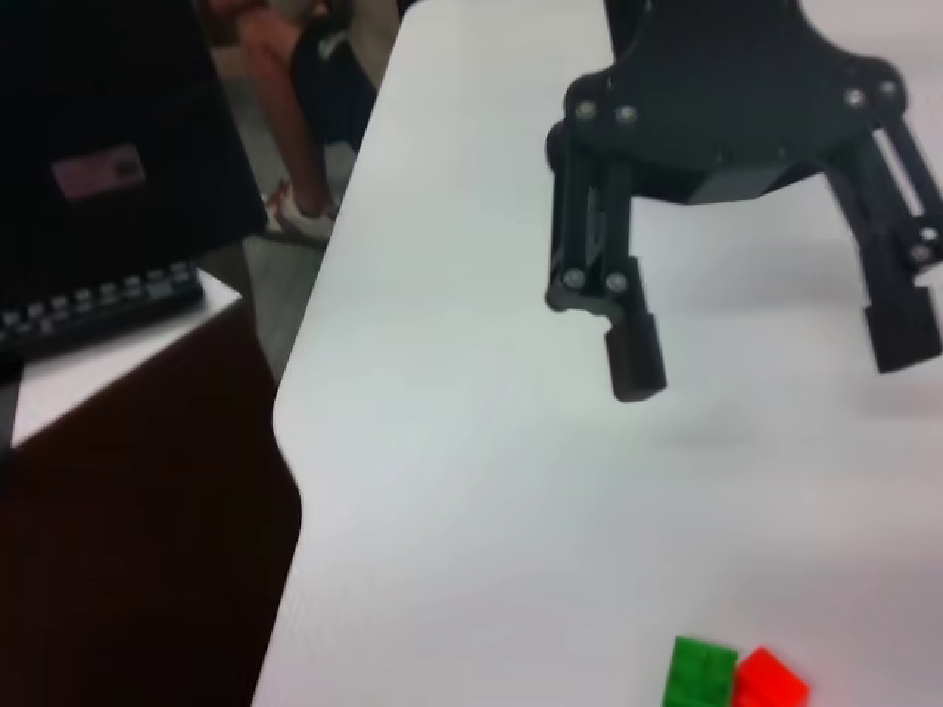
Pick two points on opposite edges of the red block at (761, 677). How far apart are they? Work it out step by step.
Real span ≈ 1.5 cm
Edges: (735, 677), (797, 677)
Apparent span = 797 - 735 = 62 px
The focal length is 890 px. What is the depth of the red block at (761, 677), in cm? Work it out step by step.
Distance from the camera = focal length × real span / apparent span = 890 × 1.5 / 62 = 21.5 cm
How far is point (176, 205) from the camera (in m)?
0.602
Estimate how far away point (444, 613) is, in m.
0.263
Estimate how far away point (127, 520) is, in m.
0.698
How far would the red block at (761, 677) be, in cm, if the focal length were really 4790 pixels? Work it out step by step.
Distance from the camera = focal length × real span / apparent span = 4790 × 1.5 / 62 = 115.9 cm
